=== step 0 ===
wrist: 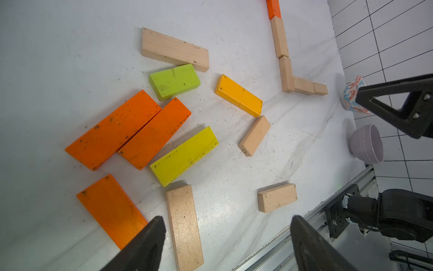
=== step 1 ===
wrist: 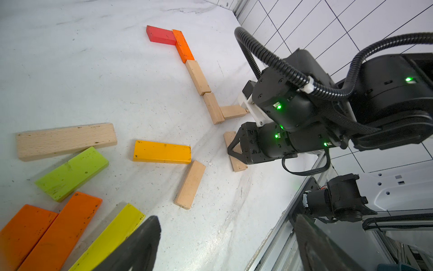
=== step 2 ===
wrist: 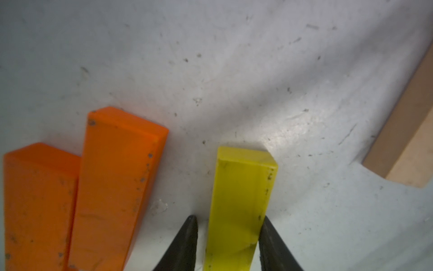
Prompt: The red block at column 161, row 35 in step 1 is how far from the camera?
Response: Around 35.3 centimetres

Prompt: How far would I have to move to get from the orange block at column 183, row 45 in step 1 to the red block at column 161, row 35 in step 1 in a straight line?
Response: Around 5.6 centimetres

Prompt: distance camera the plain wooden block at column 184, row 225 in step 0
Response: Around 17.9 centimetres

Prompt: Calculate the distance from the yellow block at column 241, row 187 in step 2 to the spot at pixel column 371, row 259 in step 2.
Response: Around 13.3 centimetres

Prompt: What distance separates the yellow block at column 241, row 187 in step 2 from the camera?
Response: Around 7.0 centimetres

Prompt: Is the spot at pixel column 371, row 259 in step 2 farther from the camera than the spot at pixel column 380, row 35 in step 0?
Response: No

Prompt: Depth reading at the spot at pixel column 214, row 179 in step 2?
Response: Around 7.0 centimetres

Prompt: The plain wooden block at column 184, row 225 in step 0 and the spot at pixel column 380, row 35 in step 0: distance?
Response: Around 80.3 centimetres

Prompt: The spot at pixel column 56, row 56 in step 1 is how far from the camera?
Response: Around 23.0 centimetres

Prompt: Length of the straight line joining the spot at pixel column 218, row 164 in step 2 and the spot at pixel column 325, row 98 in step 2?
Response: Around 5.9 centimetres

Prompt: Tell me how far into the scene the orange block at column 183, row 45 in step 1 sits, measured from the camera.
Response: Around 38.3 centimetres

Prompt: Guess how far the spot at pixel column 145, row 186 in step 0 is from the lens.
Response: Around 17.4 centimetres

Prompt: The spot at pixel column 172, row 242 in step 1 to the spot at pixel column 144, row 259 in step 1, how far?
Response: Around 16.8 centimetres

